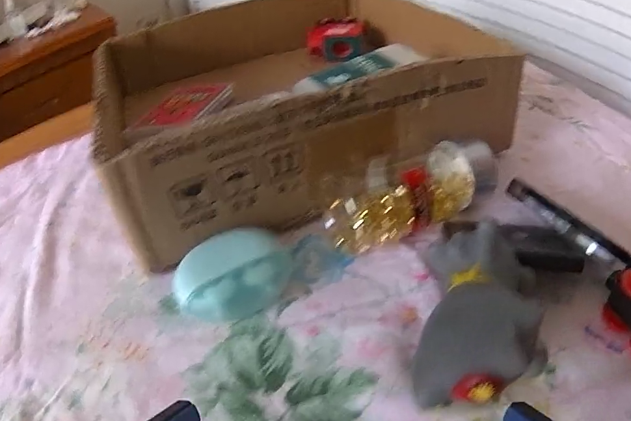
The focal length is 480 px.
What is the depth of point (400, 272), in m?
0.21
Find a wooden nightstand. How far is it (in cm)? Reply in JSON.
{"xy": [37, 79], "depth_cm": 78.3}
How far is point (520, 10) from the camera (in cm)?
44.5
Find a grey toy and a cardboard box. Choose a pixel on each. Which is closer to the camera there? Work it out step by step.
Grey toy: at (478, 341), depth: about 15.1 cm
Cardboard box: at (257, 161), depth: about 20.1 cm
Depths: 15.1 < 20.1
Closer to the camera: grey toy
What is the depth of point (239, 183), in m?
0.20
